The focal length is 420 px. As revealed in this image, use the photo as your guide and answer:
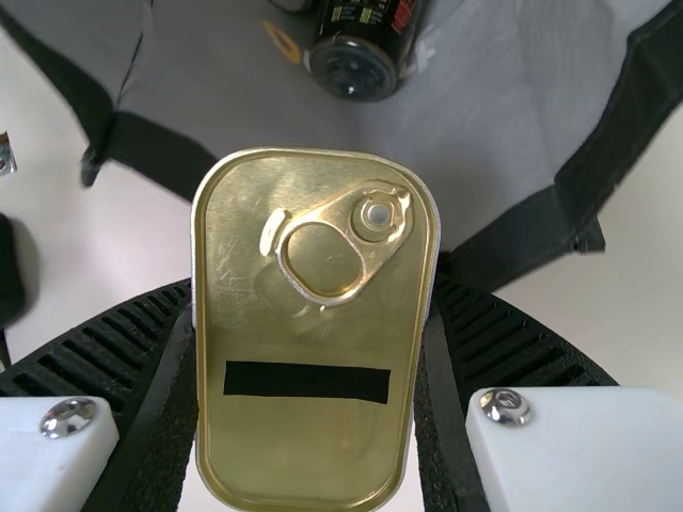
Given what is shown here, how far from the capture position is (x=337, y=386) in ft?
0.325

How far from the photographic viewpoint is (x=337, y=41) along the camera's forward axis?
26.1cm

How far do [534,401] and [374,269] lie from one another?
4.3 centimetres

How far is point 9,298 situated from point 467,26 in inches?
13.95

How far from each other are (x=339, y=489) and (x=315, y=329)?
0.041 m

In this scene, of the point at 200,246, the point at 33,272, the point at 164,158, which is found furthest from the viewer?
the point at 33,272

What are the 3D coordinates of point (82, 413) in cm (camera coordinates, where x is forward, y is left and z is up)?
(6.2, 3.9, -2.4)

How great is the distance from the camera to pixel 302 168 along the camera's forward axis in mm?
91

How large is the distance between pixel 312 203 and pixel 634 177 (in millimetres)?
287

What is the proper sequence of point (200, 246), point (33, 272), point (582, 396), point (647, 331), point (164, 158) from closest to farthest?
point (582, 396) → point (200, 246) → point (164, 158) → point (647, 331) → point (33, 272)

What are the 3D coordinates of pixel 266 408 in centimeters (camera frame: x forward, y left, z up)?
(9.9, 1.8, -3.6)

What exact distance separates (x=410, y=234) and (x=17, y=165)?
0.359 metres

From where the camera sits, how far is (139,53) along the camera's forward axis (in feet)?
0.542

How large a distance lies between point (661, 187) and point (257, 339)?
1.011ft

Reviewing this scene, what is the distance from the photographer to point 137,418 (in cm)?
7.0

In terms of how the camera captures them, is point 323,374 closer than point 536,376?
No

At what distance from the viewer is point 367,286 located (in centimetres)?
9.6

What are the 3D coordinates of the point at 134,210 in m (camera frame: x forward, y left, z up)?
(0.307, 0.152, 0.033)

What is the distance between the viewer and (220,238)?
0.305 feet

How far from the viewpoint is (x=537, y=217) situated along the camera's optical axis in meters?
0.153

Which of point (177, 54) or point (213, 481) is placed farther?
point (177, 54)

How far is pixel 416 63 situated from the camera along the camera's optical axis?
0.899ft

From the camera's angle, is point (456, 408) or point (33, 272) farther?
point (33, 272)
